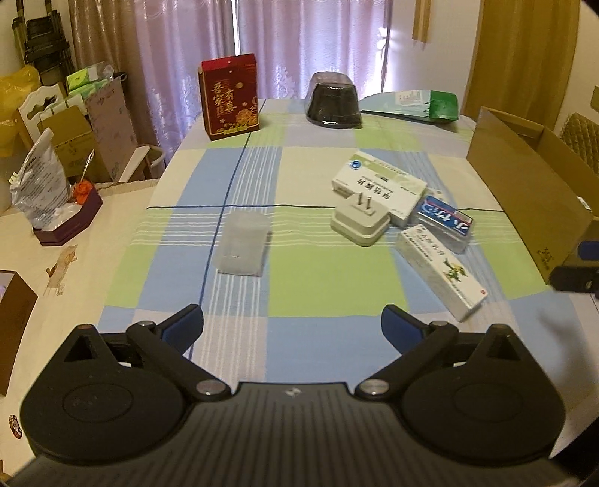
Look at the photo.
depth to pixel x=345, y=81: 0.550 m
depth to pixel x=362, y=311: 0.269 m
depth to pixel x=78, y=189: 0.769 m
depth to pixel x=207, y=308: 0.270 m
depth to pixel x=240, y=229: 0.348 m
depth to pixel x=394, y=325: 0.115 m
